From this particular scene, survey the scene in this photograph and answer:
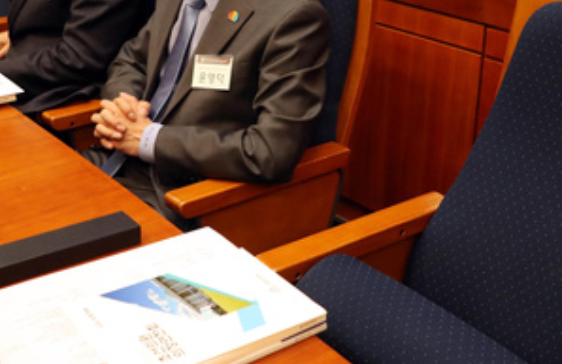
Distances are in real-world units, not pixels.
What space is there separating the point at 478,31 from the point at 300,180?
751 mm

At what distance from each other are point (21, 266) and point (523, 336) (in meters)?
0.71

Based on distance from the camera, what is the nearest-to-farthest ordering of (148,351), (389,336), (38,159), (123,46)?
(148,351)
(389,336)
(38,159)
(123,46)

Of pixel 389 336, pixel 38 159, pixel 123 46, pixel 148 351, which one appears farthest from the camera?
pixel 123 46

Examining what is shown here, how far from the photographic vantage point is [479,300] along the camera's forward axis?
1.31 meters

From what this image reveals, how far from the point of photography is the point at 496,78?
2.05 m

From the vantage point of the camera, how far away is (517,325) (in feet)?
4.17

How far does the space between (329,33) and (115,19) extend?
0.68m

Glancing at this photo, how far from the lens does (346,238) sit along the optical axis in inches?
50.6

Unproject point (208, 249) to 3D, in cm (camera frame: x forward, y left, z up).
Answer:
(108, 9, -8)

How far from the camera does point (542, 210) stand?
124 centimetres

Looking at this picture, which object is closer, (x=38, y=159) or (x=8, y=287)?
(x=8, y=287)

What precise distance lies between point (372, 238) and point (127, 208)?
0.37 meters

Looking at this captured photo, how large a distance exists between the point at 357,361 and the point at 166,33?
90 centimetres

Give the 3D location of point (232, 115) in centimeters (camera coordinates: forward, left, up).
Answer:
(162, 9, 13)

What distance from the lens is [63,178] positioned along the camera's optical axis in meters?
1.32

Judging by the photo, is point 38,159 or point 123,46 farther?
point 123,46

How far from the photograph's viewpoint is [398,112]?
2.31 metres

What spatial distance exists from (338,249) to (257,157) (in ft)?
0.96

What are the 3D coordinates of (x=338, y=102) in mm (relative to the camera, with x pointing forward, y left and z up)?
(1667, -112, 155)

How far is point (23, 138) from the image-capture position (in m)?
1.47

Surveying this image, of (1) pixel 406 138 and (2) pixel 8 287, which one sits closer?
(2) pixel 8 287

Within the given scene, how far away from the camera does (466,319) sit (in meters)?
1.34
